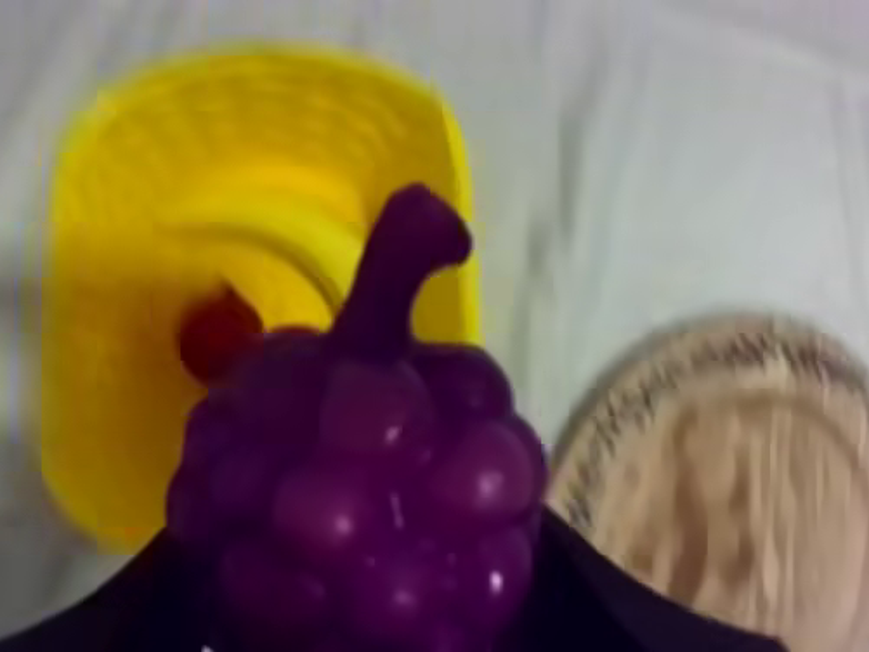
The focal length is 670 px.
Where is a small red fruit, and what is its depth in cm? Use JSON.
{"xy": [219, 330], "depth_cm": 35.8}
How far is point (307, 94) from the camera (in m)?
0.343
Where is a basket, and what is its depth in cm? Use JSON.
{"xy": [111, 330], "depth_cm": 33.3}
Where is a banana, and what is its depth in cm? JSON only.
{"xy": [306, 238], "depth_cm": 38.3}
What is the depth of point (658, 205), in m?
0.407
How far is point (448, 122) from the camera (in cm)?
31.0
